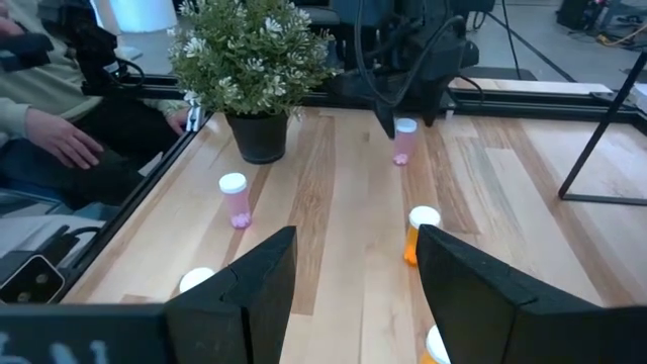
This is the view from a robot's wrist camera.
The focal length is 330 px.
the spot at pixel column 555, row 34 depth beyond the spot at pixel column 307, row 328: 335 cm
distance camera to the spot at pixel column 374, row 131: 53 cm
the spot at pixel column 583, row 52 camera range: 316 cm
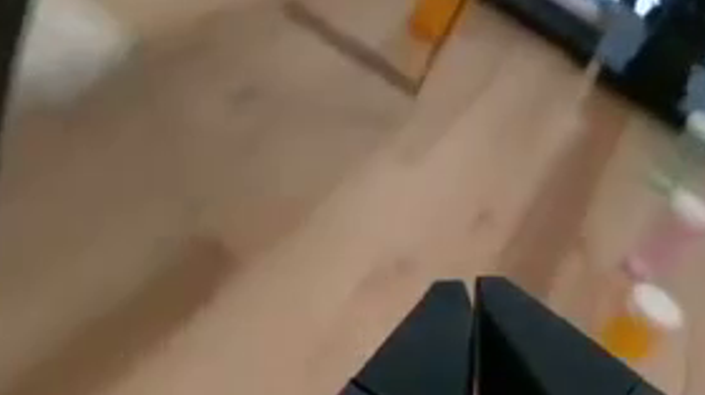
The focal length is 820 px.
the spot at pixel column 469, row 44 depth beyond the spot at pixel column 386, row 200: 22 cm
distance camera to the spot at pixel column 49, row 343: 31 cm
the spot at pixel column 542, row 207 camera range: 53 cm
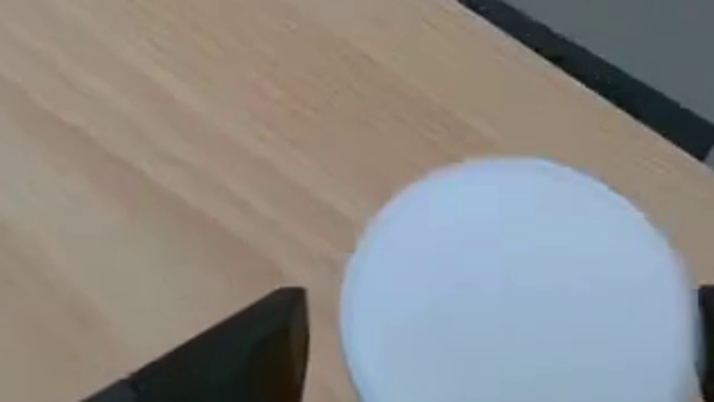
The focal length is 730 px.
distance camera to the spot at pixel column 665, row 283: 9 cm
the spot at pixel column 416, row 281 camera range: 9 cm
